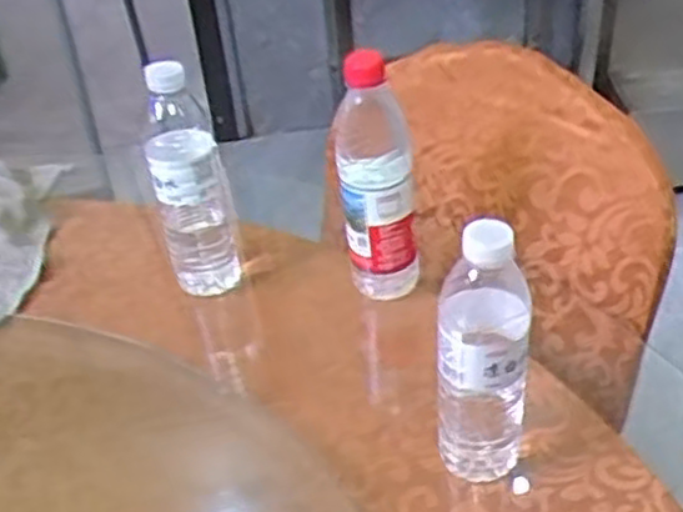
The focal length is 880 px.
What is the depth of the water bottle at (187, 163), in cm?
79.5
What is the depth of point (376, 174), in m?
0.739
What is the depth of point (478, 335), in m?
0.593
